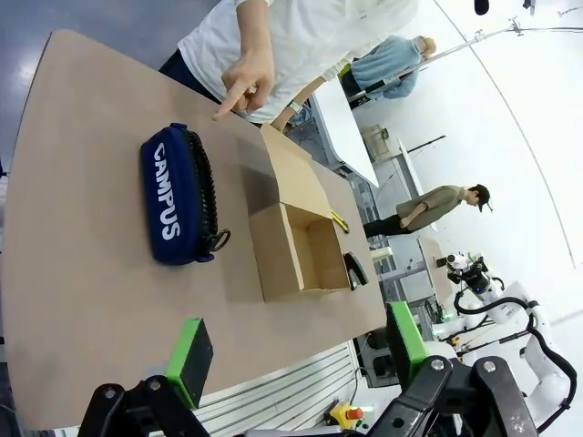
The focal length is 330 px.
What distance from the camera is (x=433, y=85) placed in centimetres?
440.5

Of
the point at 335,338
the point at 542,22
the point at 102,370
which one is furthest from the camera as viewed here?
the point at 542,22

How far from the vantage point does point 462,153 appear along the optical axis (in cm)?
410.2

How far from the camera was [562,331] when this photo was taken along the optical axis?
302.4 cm

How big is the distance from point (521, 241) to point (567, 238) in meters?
0.688

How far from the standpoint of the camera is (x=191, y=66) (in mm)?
781

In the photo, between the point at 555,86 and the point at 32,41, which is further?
the point at 555,86

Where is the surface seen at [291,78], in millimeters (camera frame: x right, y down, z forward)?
(3, -389, 832)

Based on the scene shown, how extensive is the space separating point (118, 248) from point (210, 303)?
0.585 ft

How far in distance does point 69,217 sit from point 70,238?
2.9cm

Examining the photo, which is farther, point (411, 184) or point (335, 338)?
point (411, 184)

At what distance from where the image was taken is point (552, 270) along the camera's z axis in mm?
3271

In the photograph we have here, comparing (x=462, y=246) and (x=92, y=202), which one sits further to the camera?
(x=462, y=246)

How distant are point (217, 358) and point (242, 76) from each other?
1.587 ft

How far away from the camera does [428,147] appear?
4.370 m

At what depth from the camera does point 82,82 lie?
0.422m

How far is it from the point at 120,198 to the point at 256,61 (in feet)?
1.134

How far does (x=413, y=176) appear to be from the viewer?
379.5 cm

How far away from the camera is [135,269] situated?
16.52 inches

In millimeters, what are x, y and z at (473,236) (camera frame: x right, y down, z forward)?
(2424, 171, 3946)

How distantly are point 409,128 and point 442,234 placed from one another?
162.6 cm

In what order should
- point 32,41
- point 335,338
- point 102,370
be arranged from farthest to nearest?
point 32,41 > point 335,338 > point 102,370

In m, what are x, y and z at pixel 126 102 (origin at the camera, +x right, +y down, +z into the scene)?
(-0.283, -0.208, 0.495)
